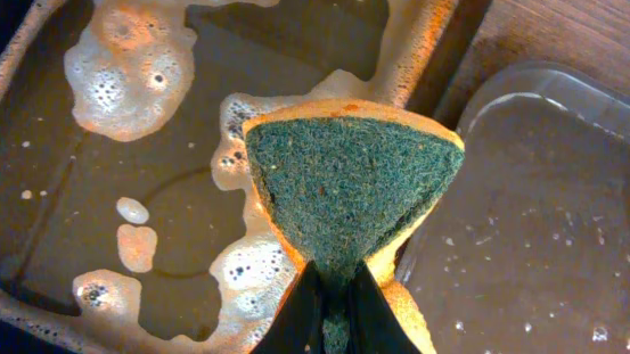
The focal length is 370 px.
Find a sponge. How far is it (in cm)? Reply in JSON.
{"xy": [357, 161], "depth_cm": 8.8}
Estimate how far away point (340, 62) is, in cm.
18.3
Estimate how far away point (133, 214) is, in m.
0.17
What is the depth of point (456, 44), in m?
0.17
